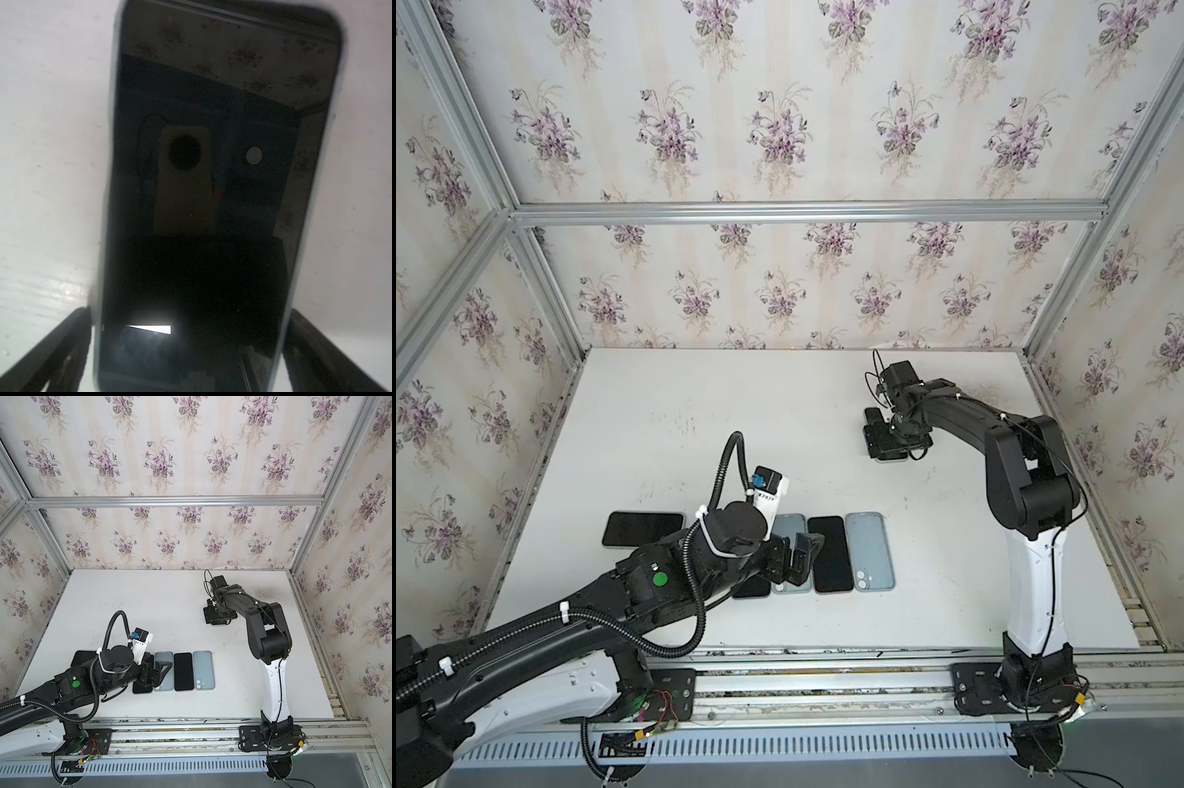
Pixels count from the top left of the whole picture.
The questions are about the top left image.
Please estimate how far the phone @ (203, 203) lies ahead of the gripper tips along its pointing axis.

It's 0.4 inches.

As viewed from the wrist camera, by how much is the phone @ (203, 203) above or below the gripper's line?

Approximately 1.9 inches up.

How far left or right should I steer the arm to line up with the phone @ (203, 203)?

Approximately 0.4 inches to the right.

